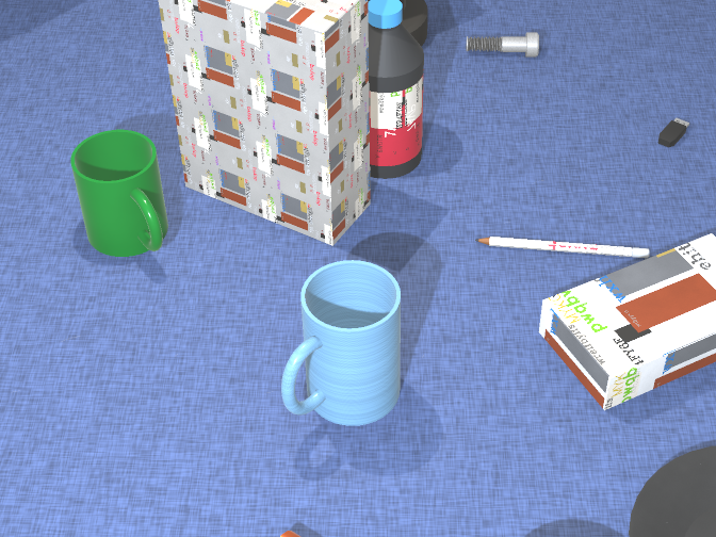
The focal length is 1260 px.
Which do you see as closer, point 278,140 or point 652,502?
point 652,502

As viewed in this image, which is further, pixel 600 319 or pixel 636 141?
pixel 636 141

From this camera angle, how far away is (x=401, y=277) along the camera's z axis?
1073 mm

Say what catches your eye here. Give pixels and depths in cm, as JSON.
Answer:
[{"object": "box", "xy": [658, 320], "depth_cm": 97.9}, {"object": "bolt", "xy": [506, 44], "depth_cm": 128.9}, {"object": "bottle", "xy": [393, 92], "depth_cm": 109.8}, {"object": "pencil", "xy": [566, 246], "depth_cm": 108.7}]

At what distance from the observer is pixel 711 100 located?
1244mm

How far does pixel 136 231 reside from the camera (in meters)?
1.08

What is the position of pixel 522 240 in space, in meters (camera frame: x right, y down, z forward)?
(0.143, -0.024, 1.092)

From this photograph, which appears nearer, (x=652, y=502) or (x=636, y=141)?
(x=652, y=502)

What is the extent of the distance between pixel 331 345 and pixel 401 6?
1.091 ft

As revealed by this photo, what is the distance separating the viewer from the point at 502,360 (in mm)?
1004

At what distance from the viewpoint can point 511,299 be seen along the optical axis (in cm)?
105.2

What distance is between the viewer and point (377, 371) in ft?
3.03

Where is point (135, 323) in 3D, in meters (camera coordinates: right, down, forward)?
(-0.182, 0.045, 1.040)

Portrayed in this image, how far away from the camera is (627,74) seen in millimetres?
1277

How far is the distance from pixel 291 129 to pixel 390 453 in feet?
0.92

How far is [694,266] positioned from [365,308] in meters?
0.27

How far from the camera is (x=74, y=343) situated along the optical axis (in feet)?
3.36

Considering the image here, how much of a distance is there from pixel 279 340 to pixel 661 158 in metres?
0.41
